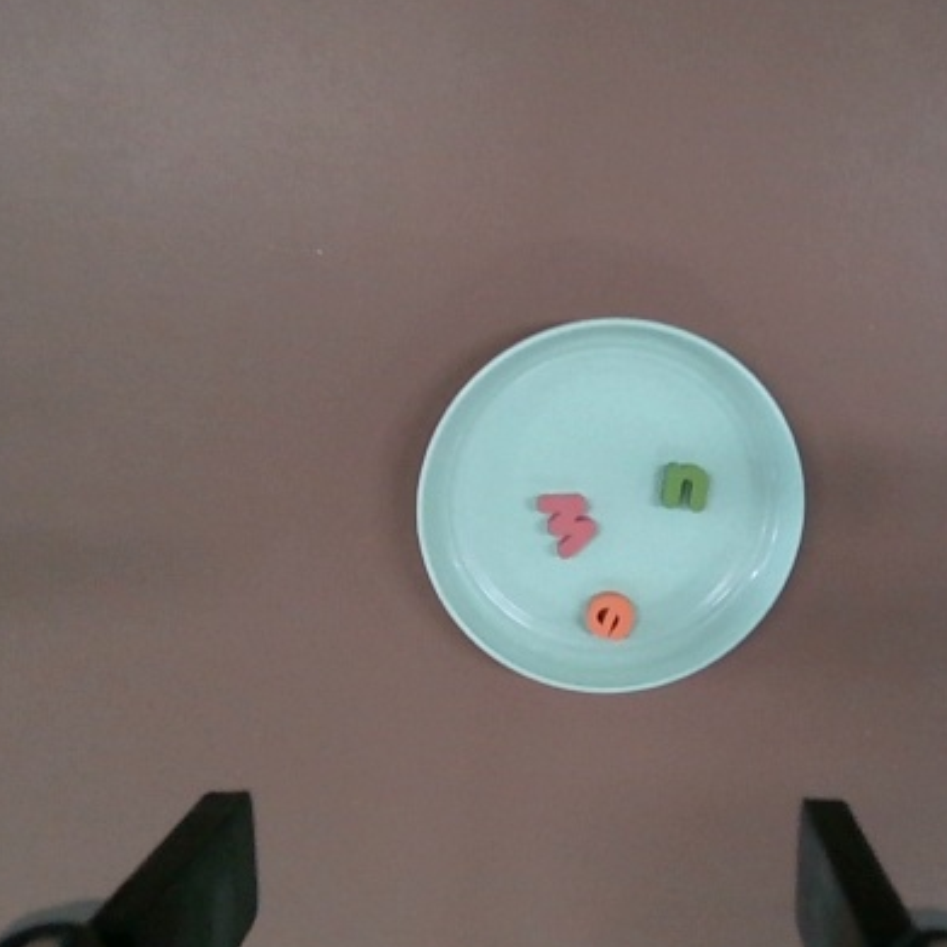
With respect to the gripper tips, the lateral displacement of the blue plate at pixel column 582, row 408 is 0.006 m to the right.
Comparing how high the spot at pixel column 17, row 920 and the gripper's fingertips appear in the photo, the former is lower.
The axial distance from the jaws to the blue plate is 0.329 m.
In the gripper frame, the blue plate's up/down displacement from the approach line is 0.058 m up.
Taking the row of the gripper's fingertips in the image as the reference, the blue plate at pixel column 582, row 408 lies above it.
